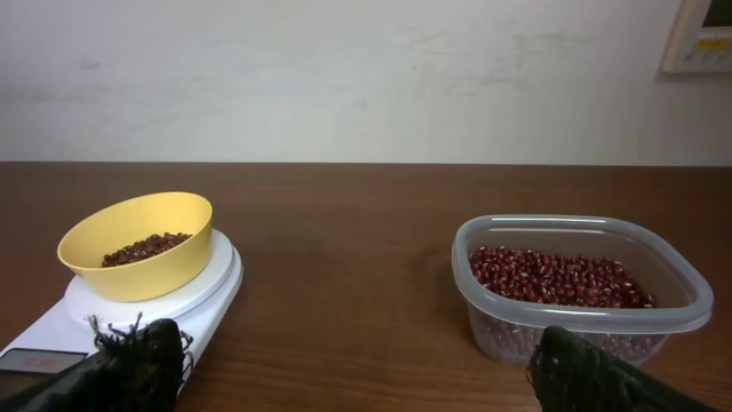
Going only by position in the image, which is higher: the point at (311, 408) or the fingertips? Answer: the fingertips
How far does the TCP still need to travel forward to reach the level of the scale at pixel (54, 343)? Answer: 14.5 cm
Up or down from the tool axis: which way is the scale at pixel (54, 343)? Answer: down
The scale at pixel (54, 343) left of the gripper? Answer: yes
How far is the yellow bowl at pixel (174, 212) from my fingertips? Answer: 33.7 cm
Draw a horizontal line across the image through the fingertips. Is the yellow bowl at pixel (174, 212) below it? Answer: no
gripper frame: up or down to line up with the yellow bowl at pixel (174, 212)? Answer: down
